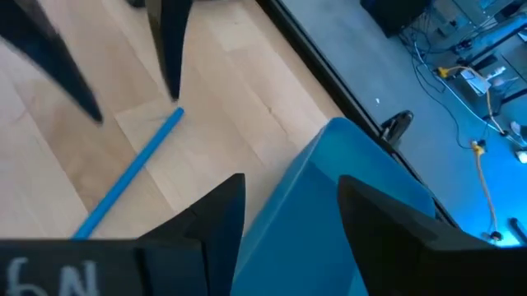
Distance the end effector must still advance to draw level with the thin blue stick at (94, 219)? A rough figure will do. 5 centimeters
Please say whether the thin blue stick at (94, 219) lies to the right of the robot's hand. No
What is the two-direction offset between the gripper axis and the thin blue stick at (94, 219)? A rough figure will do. Left by 12 centimeters and down by 5 centimeters
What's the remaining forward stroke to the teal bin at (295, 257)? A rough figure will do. 8 centimeters
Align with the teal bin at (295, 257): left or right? Right
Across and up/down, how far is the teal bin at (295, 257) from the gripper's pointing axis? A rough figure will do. Right by 2 centimeters and down by 11 centimeters
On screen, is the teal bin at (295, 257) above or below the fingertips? Below
